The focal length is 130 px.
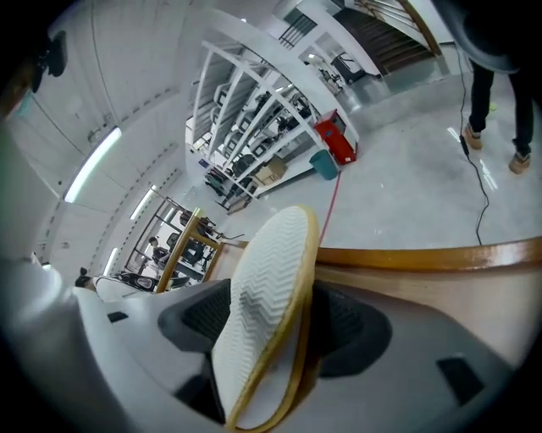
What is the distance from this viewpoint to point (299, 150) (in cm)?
201.9

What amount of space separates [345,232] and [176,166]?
5692mm

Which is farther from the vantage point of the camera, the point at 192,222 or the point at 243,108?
the point at 243,108

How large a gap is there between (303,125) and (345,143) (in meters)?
0.447

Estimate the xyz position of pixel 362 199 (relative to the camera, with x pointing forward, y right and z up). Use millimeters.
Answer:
(865, 721, 162)

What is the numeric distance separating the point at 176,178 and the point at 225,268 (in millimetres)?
5841

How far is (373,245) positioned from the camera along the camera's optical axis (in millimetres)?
639

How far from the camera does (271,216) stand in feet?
6.270

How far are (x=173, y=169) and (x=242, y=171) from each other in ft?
11.868

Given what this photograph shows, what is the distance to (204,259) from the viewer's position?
312.4 centimetres

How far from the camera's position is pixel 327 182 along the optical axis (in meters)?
1.320

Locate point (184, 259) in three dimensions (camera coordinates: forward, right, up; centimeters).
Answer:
(287.6, -220.6, -101.1)

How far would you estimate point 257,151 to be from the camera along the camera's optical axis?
6.132 ft

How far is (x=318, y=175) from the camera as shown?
152.5 centimetres

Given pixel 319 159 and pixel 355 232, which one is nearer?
pixel 355 232

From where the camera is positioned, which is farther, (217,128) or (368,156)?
(217,128)

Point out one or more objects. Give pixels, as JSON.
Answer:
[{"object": "ribbed white sole", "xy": [268, 287]}]

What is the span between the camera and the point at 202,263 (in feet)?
10.589
